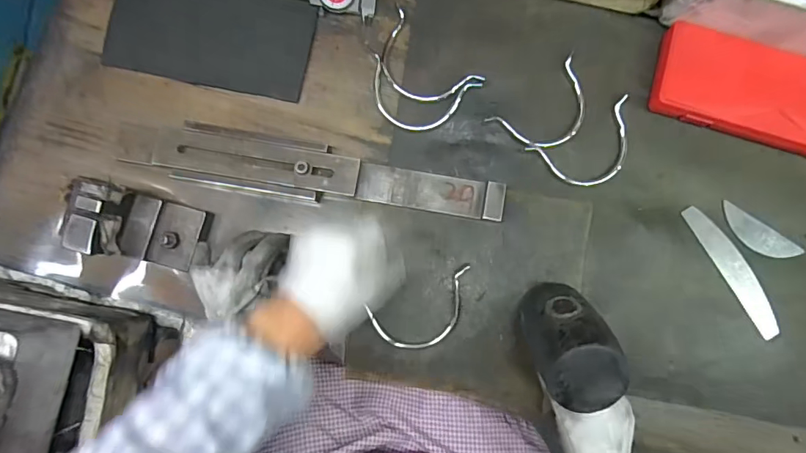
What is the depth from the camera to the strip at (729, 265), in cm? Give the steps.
Opposite edges: (690, 206), (777, 335)
Actual size parallel to the image plane ≈ 16.7 cm
Apparent size = √((777 − 690)² + (335 − 206)²) = 156 px
Focal length ≈ 460 px
Distance from the camera = focal length × actual size / apparent size = 460 × 16.7 / 156 = 49.2 cm
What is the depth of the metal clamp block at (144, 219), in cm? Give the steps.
Opposite edges: (64, 213), (206, 245)
Actual size parallel to the image plane ≈ 13.7 cm
Apparent size = √((206 − 64)² + (245 − 213)²) = 146 px
Distance from the camera = focal length × actual size / apparent size = 460 × 13.7 / 146 = 43.2 cm
